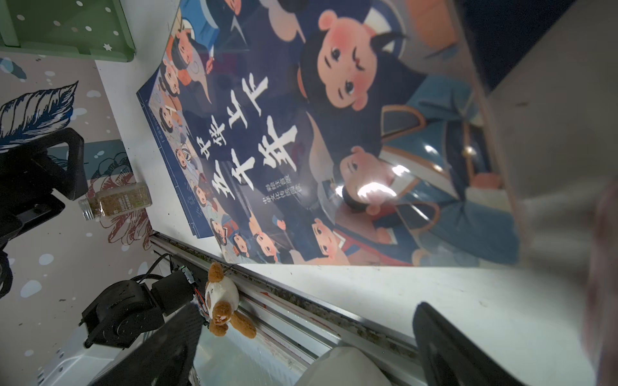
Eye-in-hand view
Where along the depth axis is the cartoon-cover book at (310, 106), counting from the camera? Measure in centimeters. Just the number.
9.8
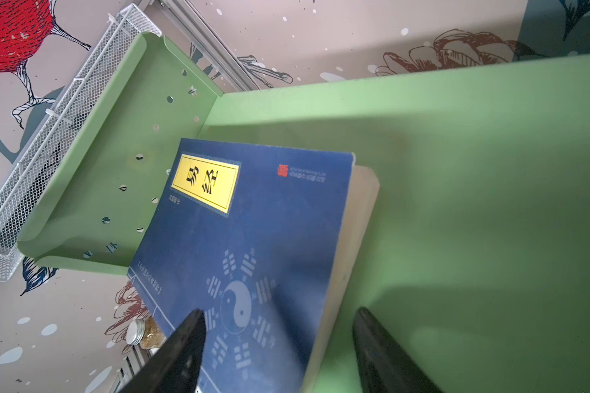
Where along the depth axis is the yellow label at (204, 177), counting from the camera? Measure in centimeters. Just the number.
17.0
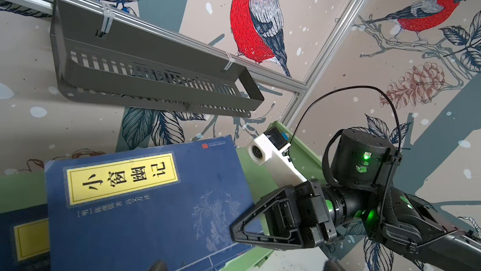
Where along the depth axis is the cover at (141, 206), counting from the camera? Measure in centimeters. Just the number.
20.2
